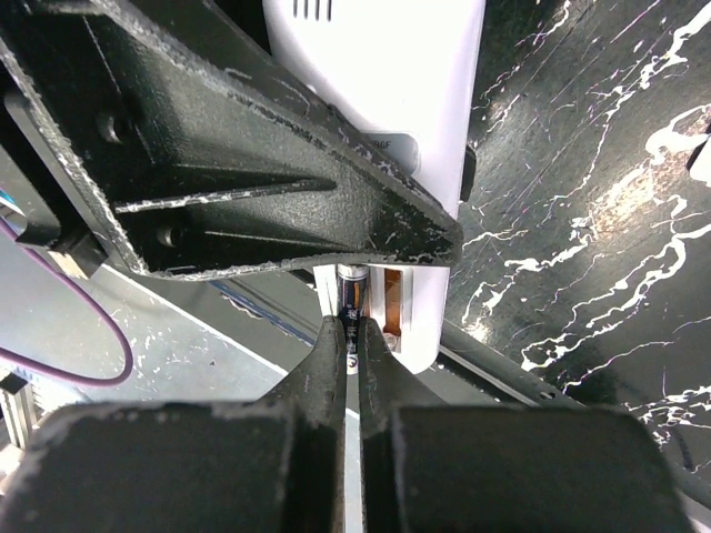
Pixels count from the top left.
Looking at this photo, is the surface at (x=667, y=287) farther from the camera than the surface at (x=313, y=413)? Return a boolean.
True
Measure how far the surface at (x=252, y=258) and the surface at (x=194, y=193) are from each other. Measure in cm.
2.3 cm.
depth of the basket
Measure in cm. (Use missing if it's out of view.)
missing
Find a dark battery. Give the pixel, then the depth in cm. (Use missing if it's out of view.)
(x=353, y=297), 13.6 cm
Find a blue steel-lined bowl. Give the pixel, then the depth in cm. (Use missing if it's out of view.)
missing
